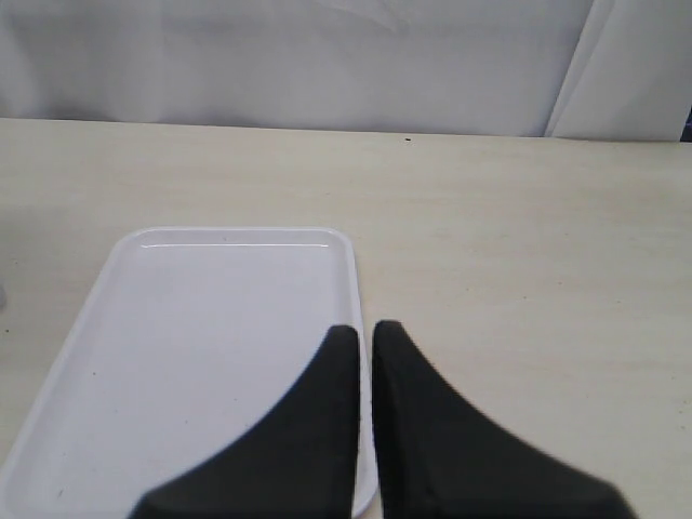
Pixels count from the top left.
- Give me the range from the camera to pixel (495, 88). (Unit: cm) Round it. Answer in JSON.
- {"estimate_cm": 64}
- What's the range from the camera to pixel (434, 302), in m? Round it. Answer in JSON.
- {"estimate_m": 0.41}
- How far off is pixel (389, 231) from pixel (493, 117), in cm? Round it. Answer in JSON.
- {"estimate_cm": 27}
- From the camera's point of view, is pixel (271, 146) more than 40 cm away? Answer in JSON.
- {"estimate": true}
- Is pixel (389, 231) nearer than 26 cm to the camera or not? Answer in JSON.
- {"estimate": false}
